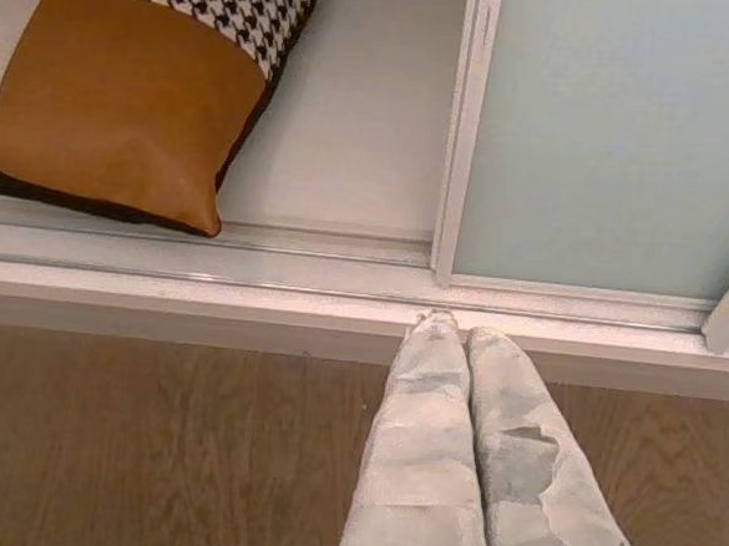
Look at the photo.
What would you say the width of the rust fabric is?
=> ~7.7 inches.
